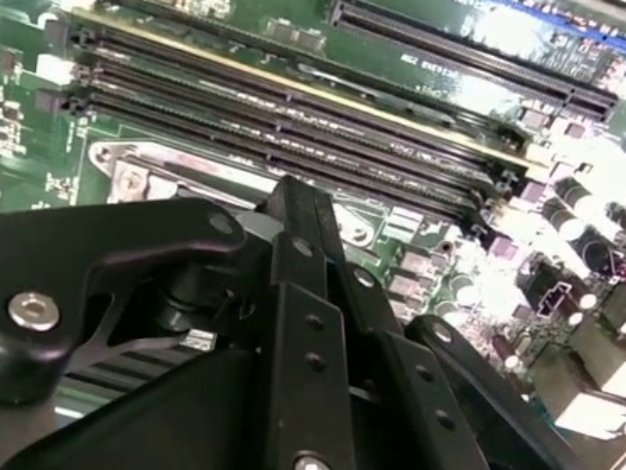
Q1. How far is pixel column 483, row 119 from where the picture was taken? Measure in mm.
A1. 182 mm

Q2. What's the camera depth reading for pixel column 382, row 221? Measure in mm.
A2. 202 mm

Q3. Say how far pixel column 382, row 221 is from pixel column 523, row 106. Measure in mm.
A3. 58 mm

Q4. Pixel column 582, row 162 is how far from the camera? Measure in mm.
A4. 195 mm

